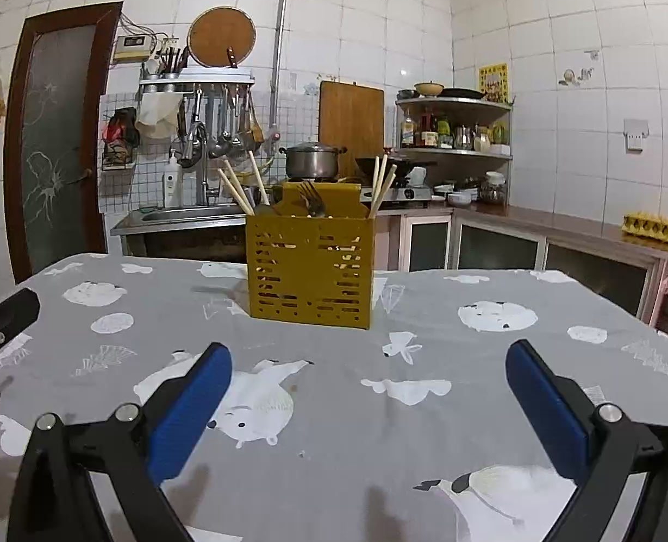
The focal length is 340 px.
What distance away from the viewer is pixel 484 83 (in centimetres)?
184.2

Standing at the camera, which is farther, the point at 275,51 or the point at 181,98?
the point at 275,51

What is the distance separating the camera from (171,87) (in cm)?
128.9

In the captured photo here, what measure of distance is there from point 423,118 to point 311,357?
1.956 metres

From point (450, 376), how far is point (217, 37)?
1825 mm

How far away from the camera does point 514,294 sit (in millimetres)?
471

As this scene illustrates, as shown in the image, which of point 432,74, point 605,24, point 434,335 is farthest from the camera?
point 432,74

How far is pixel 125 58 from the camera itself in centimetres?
116.9

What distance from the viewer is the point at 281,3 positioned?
1426 mm

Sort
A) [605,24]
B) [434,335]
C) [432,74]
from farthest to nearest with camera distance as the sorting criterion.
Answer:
1. [432,74]
2. [605,24]
3. [434,335]

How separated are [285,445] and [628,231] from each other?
1.526 m

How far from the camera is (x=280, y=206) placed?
1.467 feet

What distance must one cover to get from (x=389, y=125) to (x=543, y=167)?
39.04 inches

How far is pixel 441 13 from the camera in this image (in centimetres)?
188.1

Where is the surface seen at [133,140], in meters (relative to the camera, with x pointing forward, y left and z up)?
(1.278, 0.954, 0.580)

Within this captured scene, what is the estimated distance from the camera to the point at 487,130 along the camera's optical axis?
178.7cm

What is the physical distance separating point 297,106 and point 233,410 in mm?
1752

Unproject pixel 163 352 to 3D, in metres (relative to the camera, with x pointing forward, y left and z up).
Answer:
(0.318, 0.183, -0.089)

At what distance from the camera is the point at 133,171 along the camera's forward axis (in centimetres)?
140.4

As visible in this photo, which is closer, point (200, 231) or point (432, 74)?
point (200, 231)

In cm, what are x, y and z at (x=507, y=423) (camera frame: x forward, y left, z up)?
(21.8, -13.2, -12.4)

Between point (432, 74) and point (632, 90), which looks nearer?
point (632, 90)

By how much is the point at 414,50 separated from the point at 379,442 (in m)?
2.384
